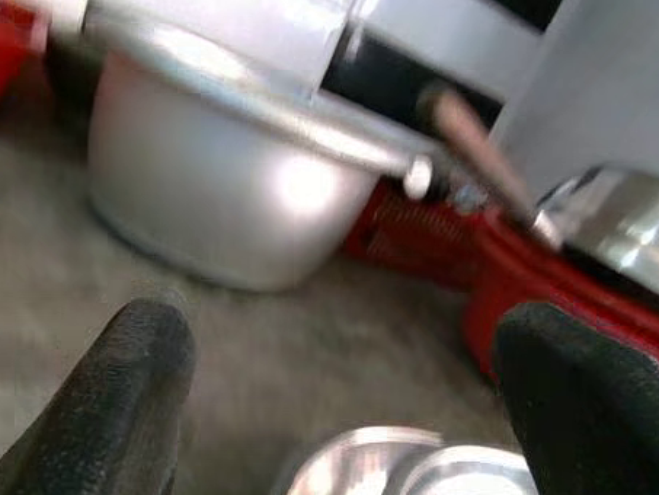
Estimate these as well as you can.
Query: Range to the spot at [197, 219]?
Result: 0.346 m
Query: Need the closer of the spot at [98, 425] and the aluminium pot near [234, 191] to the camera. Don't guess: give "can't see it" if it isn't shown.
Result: the spot at [98, 425]
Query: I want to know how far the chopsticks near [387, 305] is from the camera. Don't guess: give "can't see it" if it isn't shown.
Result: can't see it
